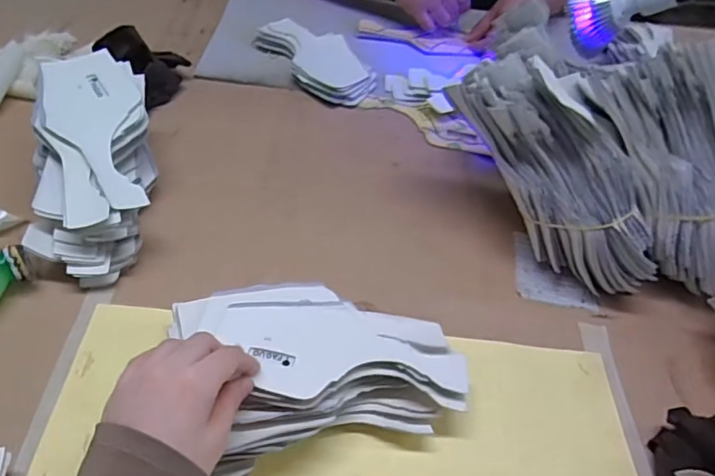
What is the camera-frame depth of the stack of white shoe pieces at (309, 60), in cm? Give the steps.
Opposite edges: (269, 22), (361, 102)
True span parallel to the image plane ~ 16.6 cm
Apparent span = sqrt((361 - 269)**2 + (102 - 22)**2) = 122 px
Focal length ~ 550 px
Distance from the camera = focal length * true span / apparent span = 550 * 16.6 / 122 = 74.8 cm
